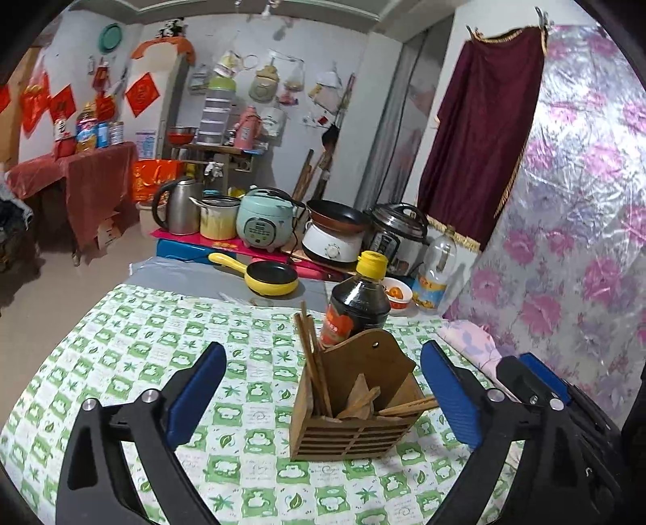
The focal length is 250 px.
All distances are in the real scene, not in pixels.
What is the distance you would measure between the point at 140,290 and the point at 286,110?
6.833ft

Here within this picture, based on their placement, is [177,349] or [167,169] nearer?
[177,349]

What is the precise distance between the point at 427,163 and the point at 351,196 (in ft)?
4.29

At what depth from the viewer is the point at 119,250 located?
1.37 meters

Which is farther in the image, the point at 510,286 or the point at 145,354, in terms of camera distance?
the point at 510,286

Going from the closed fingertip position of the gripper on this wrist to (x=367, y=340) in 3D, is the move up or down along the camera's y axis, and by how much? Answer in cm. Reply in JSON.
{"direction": "down", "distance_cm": 3.7}

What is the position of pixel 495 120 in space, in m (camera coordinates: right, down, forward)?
(0.600, -0.540, 0.587)

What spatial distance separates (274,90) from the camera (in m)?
1.76

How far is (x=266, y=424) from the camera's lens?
0.31 m

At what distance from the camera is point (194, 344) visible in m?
0.42

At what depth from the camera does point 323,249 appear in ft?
2.88

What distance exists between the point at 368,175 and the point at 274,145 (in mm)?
915

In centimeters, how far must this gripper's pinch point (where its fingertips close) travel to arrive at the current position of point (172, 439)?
9.1

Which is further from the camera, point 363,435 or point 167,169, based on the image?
point 167,169

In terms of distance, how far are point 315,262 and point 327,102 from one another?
180.2 centimetres

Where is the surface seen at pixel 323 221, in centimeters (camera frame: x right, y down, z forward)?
(-0.2, -18.4, 84.0)

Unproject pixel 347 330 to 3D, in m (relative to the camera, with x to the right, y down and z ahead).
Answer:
(0.026, 0.062, 0.276)

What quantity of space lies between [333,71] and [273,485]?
102.91 inches

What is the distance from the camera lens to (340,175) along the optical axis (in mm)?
2121

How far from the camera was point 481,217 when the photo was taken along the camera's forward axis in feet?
2.01

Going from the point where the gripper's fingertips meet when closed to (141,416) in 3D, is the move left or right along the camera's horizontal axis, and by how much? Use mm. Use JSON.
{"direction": "left", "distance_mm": 57}

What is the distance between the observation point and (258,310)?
57.8cm

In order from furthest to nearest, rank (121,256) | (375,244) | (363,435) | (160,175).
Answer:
(160,175), (121,256), (375,244), (363,435)

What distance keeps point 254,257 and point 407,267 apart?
0.58m

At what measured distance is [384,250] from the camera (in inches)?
35.67

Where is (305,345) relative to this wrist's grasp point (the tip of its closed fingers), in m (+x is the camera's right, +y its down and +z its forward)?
(-0.019, 0.036, 0.113)

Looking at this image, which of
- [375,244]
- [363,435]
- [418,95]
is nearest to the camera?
[363,435]
